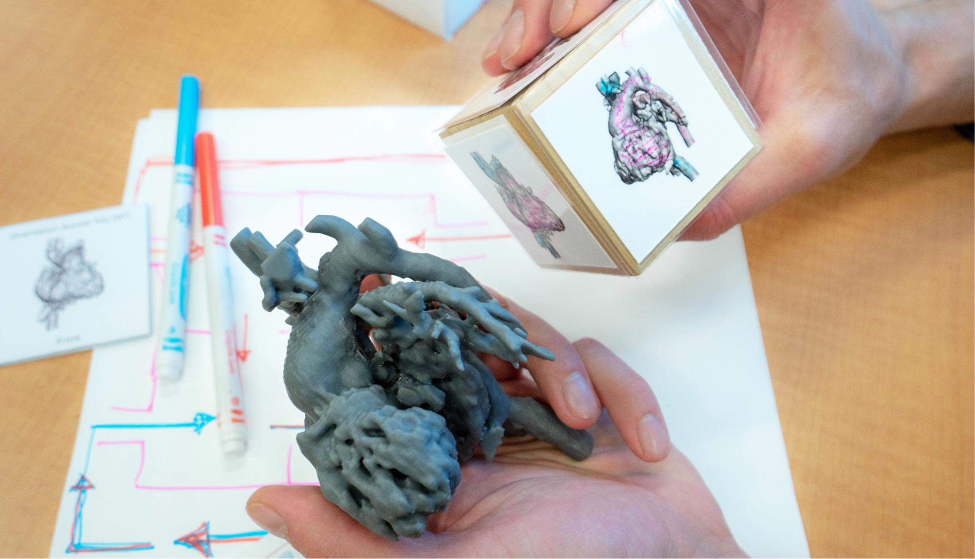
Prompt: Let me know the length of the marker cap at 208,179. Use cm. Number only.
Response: 4.0

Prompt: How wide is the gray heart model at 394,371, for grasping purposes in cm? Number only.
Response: 8.2

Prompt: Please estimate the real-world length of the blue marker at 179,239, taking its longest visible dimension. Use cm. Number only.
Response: 12.8

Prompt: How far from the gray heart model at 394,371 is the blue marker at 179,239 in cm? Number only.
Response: 14.2

